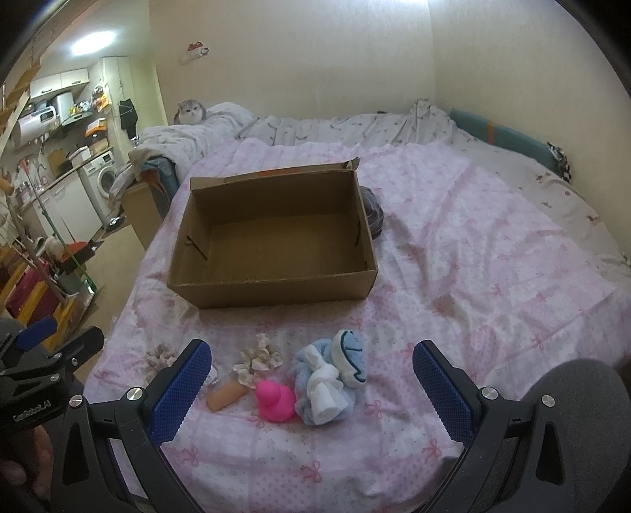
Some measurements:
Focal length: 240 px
- How far off is the open cardboard box seen at 275,240 from whoever took this picture? Use millimeters.
- Somewhere near 432 millimetres.
- Checking: how far is the pink rubber duck seen at 273,401 from my camera right now? Use millimeters.
- Somewhere near 231 millimetres.
- Would you say the spot at 364,403 or the spot at 385,448 is farther from the camera?
- The spot at 364,403, it's more distant.
- I need to know which of the tan cylinder seen at 226,397 and the spot at 312,124 is farther from the camera.
- The spot at 312,124 is further.
- Estimate the true distance between the pink rubber duck seen at 273,401 and the open cardboard box seen at 275,240. Use millimeters.
- About 281 millimetres apart.
- How far from the camera would you say the spot at 255,95 is? Use millimeters.
- 1363 millimetres or so.
- Let me know the depth of the spot at 433,278. Use millimeters.
- The spot at 433,278 sits about 369 millimetres away.
